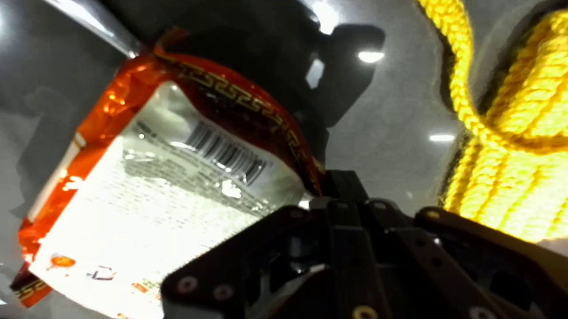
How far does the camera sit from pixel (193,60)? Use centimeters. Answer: 13.4 cm
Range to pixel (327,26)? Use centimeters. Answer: 15.0 cm
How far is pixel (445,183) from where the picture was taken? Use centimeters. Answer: 22.3 cm
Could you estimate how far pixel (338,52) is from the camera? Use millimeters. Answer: 158 mm
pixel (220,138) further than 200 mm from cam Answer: nope
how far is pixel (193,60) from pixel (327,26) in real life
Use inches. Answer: 2.5 in
